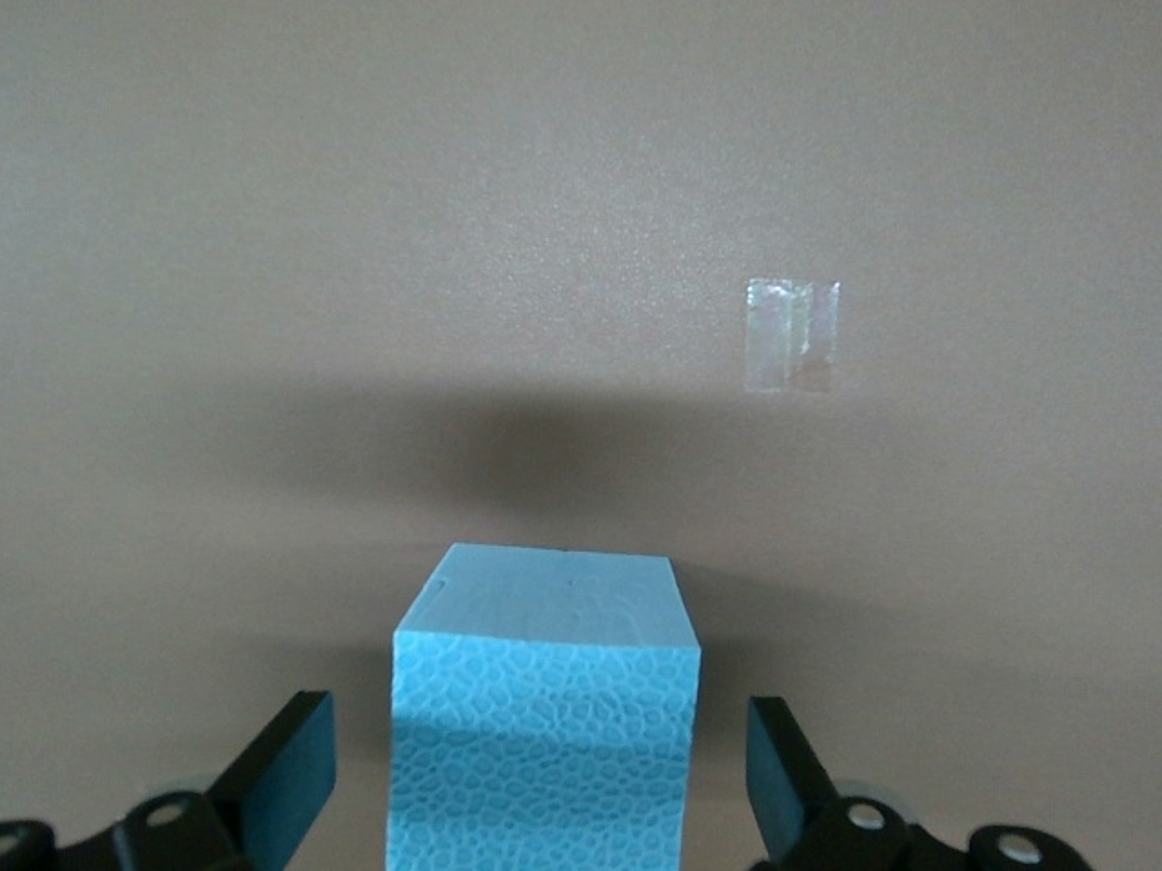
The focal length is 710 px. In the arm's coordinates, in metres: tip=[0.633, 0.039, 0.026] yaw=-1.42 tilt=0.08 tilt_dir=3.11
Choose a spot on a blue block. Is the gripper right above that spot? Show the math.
Blue block: pixel (547, 679)
Where the gripper would land: (542, 709)
Error right in the image ≈ 0.003 m
Error up in the image ≈ 0.018 m
Image right, in the arm's axes = (cos(yaw), sin(yaw)) = (cos(-1.42), sin(-1.42)) = (0.150, -0.989)
Image up, in the arm's axes = (-sin(yaw), cos(yaw)) = (0.989, 0.150)
Move = error right · image right + error up · image up = 0.003 · (0.150, -0.989) + 0.018 · (0.989, 0.150) = (0.018, 0.000) m
New position = tip + move = (0.633, 0.039) + (0.018, 0.000) = (0.651, 0.039) m
Distance to move = √(0.018² + 0.000²) = 0.018 m
Lined up (within 0.02 m)? 0.018 < 0.02, so yes
